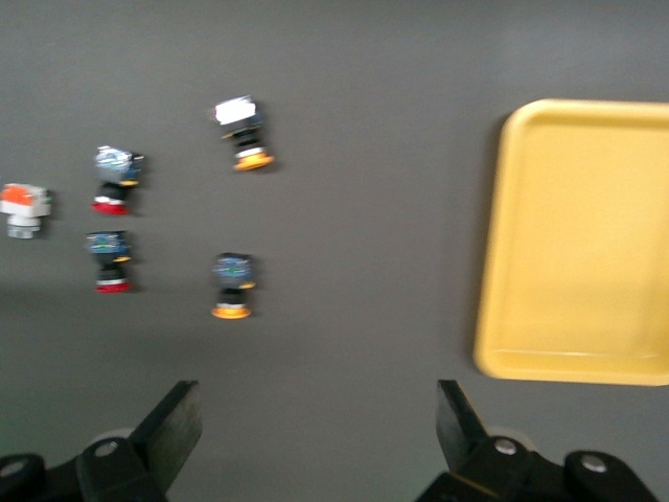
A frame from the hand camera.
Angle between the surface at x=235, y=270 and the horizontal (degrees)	11
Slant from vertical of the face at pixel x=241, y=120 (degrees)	88
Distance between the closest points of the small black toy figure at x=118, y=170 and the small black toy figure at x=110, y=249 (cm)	2.3
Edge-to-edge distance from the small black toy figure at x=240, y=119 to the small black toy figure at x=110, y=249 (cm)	16.8
